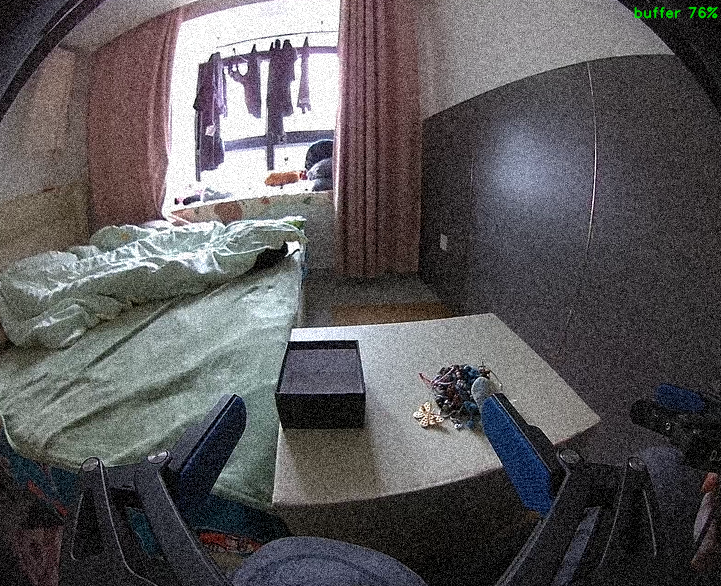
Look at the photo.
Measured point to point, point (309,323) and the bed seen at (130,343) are 1.04 meters apart.
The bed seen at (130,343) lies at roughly 0.47 meters from the camera.
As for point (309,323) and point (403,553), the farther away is point (309,323).
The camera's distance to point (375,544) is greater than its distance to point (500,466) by 0.04 meters.
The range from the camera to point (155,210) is 1.51 meters.
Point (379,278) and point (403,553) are 1.84 meters apart.
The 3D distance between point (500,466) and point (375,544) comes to 0.22 meters.
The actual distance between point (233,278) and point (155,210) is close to 1.35 meters.
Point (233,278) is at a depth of 0.82 meters.
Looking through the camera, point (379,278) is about 2.08 meters away.
